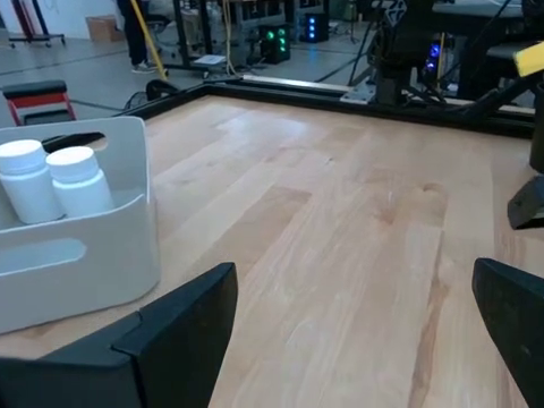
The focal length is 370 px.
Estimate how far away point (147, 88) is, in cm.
69.4
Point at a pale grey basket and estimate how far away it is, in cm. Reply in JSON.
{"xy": [50, 271], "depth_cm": 23.0}
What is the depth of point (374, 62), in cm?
61.9
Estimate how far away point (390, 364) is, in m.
0.231
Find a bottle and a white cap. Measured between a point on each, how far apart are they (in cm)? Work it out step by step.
Bottle: at (81, 185), depth: about 32.1 cm
White cap: at (19, 154), depth: about 31.3 cm
Gap in the image plane: about 5.5 cm
Depth gap = 32.1 - 31.3 = 0.8 cm
Total distance = sqrt(gap in the image plane^2 + depth gap^2) = sqrt(5.5^2 + 0.8^2) = 5.6 cm
